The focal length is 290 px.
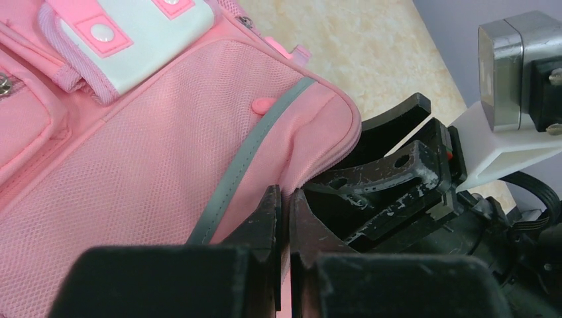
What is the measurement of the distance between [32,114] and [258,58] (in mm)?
139

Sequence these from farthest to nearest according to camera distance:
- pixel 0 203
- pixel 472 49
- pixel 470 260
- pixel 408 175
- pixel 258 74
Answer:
pixel 472 49
pixel 258 74
pixel 0 203
pixel 408 175
pixel 470 260

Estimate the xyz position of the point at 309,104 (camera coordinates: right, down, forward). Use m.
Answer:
(0.015, -0.034, 0.180)

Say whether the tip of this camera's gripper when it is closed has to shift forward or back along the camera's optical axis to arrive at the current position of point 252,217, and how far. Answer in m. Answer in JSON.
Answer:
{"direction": "back", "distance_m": 0.047}

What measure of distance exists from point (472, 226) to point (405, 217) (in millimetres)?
55

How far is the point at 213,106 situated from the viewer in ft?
0.629

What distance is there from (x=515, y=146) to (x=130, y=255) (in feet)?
0.480

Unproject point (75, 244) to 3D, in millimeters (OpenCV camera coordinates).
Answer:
(-108, 44, 146)

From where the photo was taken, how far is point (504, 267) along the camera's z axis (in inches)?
6.18

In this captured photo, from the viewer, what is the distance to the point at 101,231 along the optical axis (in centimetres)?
15.1

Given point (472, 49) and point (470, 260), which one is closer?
point (470, 260)

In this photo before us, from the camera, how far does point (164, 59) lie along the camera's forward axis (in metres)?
0.203

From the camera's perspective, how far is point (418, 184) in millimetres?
127

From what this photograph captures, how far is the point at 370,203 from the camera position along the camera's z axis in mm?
144

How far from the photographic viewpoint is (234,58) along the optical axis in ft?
0.682

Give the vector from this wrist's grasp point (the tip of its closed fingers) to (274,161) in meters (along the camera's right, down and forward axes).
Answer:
(-0.006, -0.018, 0.020)

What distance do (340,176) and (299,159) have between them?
0.024m

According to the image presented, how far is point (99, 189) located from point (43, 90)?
0.064 metres

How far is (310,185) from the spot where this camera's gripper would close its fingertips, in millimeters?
16

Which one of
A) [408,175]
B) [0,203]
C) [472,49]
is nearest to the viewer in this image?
[408,175]

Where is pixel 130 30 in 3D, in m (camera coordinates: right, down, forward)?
(-0.106, -0.088, 0.194)

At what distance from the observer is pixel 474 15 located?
0.611m

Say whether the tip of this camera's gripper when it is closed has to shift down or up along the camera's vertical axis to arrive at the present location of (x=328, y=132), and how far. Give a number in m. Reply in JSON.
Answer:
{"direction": "up", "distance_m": 0.035}

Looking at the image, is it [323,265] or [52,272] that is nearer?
[323,265]

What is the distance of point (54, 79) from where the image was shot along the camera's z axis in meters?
0.169

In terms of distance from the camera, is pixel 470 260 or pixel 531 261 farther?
pixel 531 261

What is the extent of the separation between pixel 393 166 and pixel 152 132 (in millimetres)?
140
